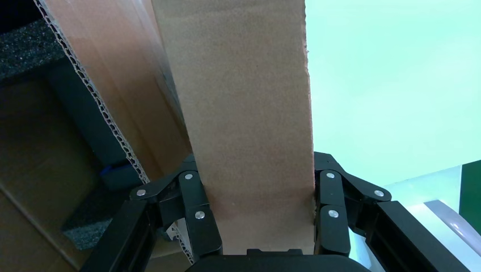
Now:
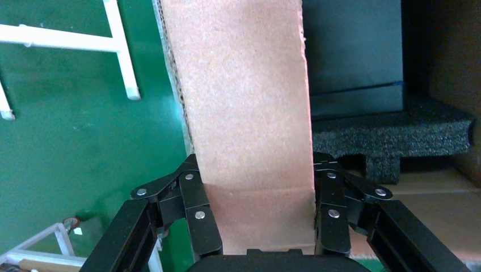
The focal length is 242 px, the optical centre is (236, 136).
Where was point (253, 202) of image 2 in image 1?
moved
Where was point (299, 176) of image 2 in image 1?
moved
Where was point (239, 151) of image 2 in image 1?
moved
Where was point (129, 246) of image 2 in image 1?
on the gripper
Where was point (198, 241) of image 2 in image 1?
on the gripper
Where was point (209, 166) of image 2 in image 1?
moved
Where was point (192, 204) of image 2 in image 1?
on the gripper
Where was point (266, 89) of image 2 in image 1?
moved
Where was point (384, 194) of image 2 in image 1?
on the gripper
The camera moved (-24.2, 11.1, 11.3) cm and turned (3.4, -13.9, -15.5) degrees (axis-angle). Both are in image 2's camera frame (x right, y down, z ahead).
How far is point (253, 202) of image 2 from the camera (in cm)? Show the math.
Match in image 1: it moved, so can't triangulate
Depth ≈ 11.9 cm
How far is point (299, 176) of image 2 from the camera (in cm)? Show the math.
Match in image 1: it moved, so can't triangulate
Depth ≈ 11.3 cm
